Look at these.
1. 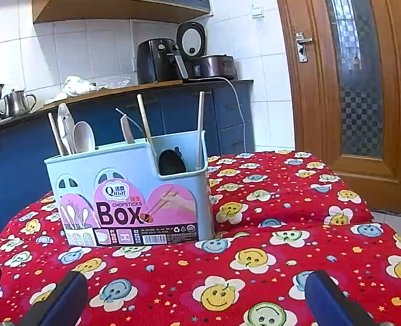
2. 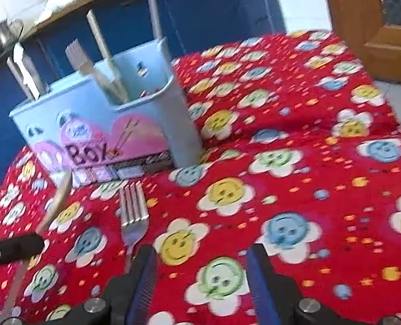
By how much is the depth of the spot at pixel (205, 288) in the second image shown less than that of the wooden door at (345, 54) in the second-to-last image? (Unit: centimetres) 104.9
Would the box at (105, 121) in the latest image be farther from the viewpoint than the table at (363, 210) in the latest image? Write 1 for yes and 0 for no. 1
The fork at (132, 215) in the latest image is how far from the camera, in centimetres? 22.6
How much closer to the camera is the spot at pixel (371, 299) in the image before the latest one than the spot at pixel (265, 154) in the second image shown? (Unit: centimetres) 8.9
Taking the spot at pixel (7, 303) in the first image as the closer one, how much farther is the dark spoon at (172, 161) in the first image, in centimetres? 12.5
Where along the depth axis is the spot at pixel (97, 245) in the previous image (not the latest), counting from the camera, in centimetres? 28.3
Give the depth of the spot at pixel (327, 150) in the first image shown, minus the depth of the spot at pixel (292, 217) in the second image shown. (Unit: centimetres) 125.5
